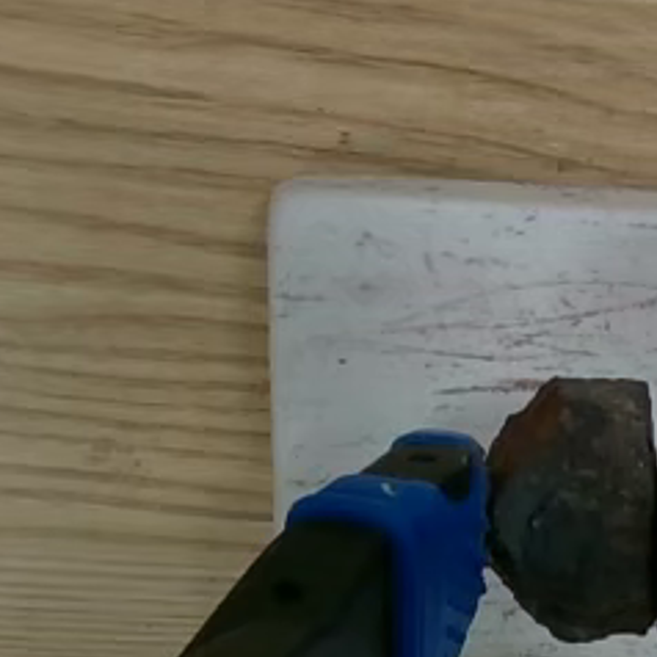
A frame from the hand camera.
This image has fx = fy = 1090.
Prompt: What is the maximum extent of the rusty dark mineral @ (570, 465)?
A: 0.022 m
B: 0.033 m
C: 0.015 m
D: 0.010 m
Response: B

Prompt: Determine the physical width of the rusty dark mineral @ (570, 465).
Response: 0.020 m

Prompt: Please report the distance between the lens and the scuffed white ceramic streak plate @ (429, 299).
A: 0.615 m
B: 0.282 m
C: 1.338 m
D: 0.130 m
Response: D

Prompt: i need the depth for the rusty dark mineral @ (570, 465)
A: 0.082 m
B: 0.130 m
C: 0.205 m
D: 0.052 m
Response: B

